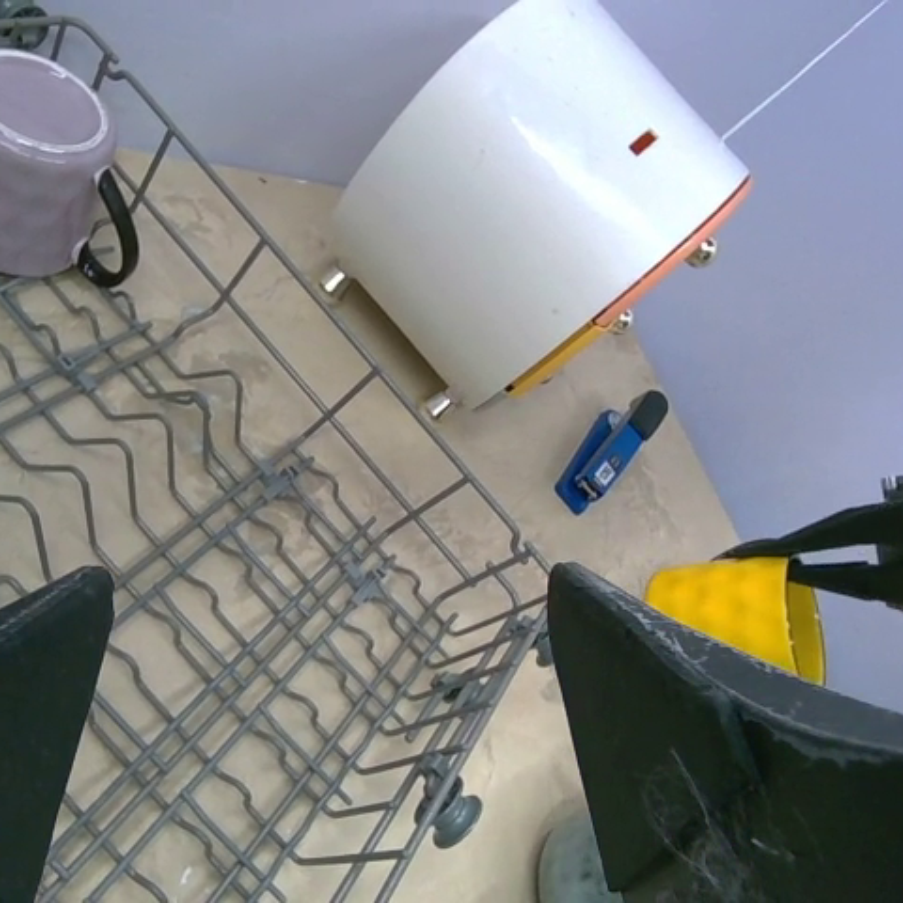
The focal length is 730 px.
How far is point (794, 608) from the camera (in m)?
0.447
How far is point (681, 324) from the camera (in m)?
0.838
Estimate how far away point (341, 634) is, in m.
0.443
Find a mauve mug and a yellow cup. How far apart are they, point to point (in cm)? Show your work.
Mauve mug: pixel (17, 174), depth ≈ 35.9 cm
Yellow cup: pixel (738, 601), depth ≈ 41.8 cm
Offset across the image ≈ 44.6 cm
Depth offset = 41.8 - 35.9 = 5.9 cm
Straight-line distance = √(offset across the image² + depth offset²) = √(44.6² + 5.9²) = 45.0 cm
